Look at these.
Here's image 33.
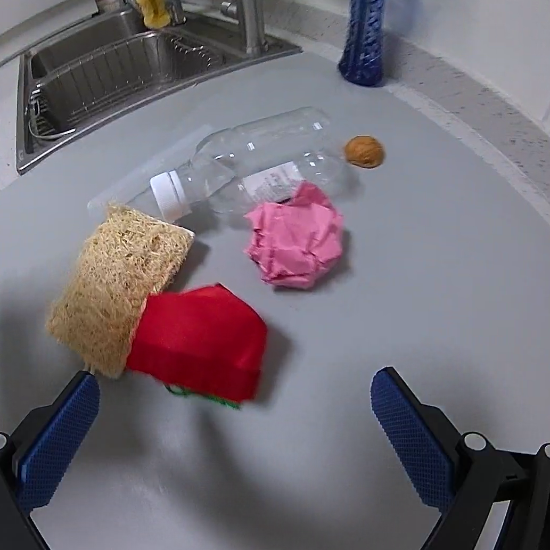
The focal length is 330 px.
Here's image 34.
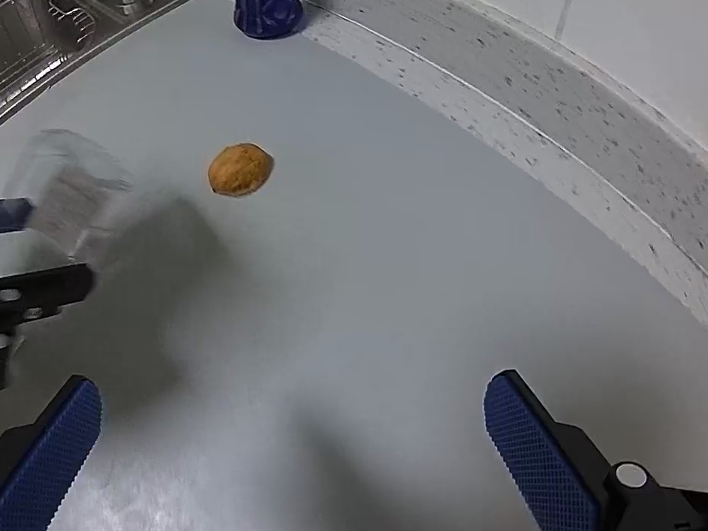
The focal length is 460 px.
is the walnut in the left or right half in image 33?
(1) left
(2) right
2
